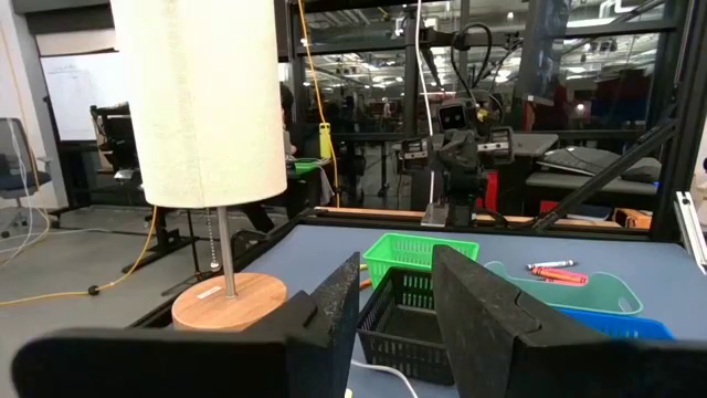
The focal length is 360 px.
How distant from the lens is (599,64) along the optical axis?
320.0 cm

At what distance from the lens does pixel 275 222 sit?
10.160 feet

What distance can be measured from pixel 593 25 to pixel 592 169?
2.921 m

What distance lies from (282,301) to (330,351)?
0.405 metres

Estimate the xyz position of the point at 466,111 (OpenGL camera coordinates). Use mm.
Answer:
(183, 152, -596)

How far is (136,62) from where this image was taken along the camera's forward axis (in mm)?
321

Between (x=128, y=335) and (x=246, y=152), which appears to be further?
(x=246, y=152)

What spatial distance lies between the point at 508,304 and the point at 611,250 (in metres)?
0.704

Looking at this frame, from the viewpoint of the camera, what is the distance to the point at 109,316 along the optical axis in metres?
1.985

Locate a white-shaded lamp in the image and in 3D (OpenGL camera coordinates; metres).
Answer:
[204, 101], at (-0.141, 0.094, -0.331)

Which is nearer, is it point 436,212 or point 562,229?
point 562,229

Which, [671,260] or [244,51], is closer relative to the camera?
[244,51]

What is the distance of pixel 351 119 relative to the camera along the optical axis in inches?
143.85

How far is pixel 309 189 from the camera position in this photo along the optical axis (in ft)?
7.982

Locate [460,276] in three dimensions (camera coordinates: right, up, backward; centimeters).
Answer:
(2.4, -1.7, -8.4)

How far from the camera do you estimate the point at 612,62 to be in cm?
316.3

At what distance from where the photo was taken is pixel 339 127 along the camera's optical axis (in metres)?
3.682

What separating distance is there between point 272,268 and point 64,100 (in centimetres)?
431.1
